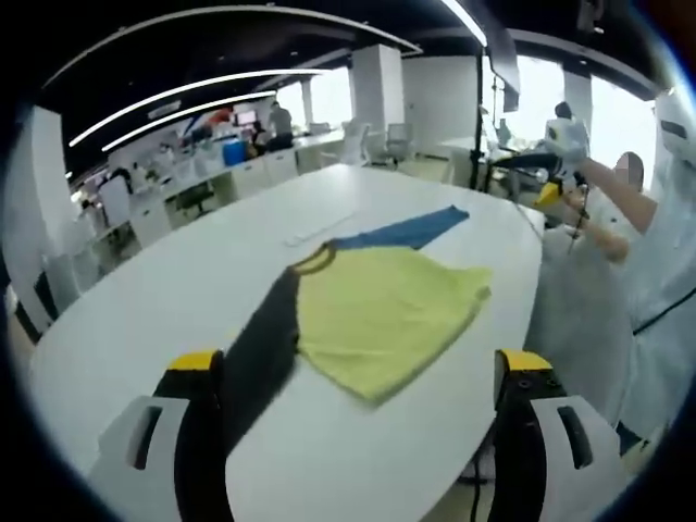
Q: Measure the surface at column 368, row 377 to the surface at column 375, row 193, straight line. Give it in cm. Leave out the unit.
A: 73.9
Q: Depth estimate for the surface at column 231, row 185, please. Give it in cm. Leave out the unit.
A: 212.9
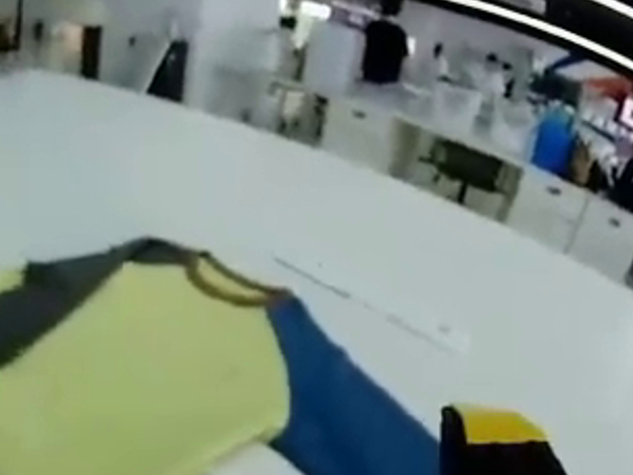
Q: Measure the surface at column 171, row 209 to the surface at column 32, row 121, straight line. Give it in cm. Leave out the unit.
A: 57.6
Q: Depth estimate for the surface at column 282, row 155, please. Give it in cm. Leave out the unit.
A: 108.7
